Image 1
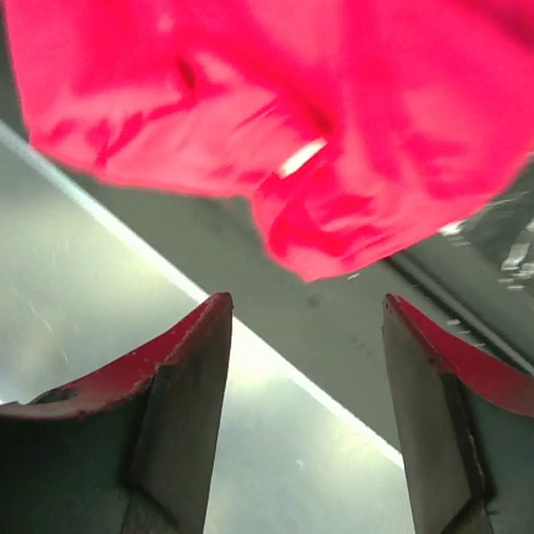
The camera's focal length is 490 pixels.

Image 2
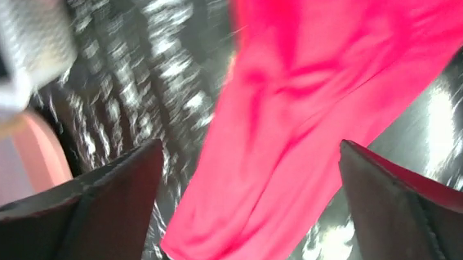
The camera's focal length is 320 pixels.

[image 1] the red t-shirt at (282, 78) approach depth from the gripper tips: 16 centimeters
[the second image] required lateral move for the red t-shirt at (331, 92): right
